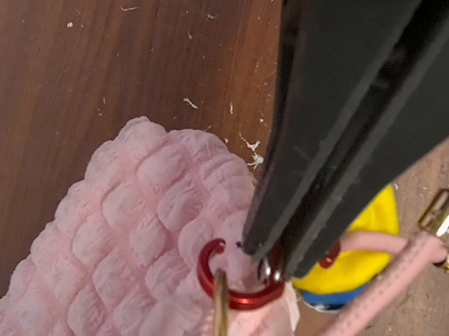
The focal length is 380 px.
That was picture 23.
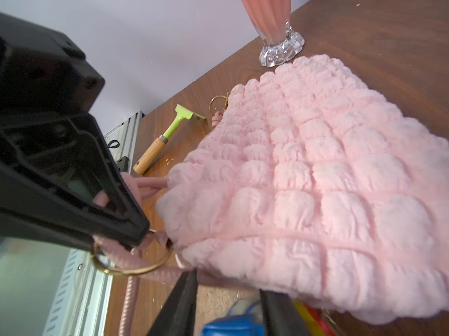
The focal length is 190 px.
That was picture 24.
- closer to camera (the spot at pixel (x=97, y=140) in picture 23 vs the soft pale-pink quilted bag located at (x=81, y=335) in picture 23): soft pale-pink quilted bag located at (x=81, y=335) in picture 23
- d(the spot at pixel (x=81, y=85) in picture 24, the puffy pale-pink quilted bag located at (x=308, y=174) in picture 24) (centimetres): 14
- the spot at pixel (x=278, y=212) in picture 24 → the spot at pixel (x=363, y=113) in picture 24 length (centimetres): 10
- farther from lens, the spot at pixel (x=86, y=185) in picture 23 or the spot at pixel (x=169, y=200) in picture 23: spot at pixel (x=86, y=185) in picture 23
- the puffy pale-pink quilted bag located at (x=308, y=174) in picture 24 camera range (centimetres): 10
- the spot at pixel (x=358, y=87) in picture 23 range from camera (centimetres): 8
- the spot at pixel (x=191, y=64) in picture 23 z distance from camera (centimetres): 29
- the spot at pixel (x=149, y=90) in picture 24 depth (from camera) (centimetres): 60
